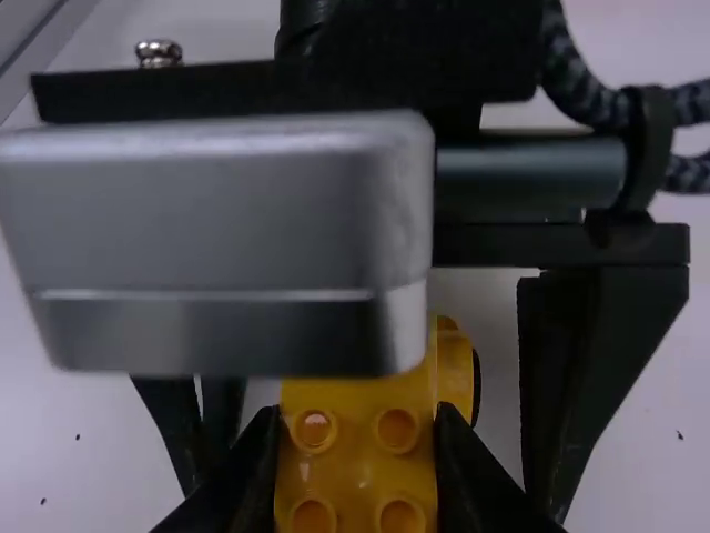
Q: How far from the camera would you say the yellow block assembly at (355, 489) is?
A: Roughly 0.081 m from the viewpoint.
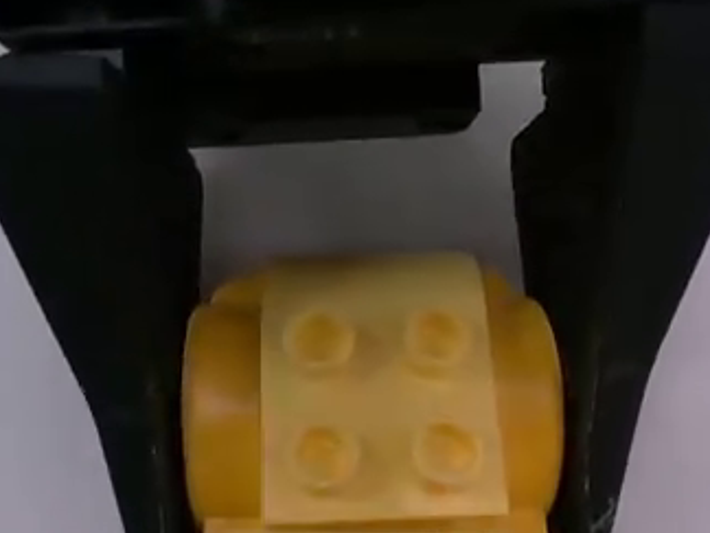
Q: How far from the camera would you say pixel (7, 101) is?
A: Roughly 0.097 m from the viewpoint.
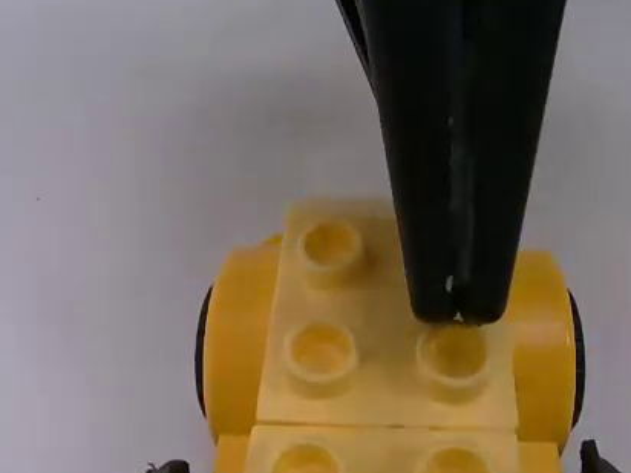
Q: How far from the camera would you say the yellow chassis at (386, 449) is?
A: Roughly 0.065 m from the viewpoint.
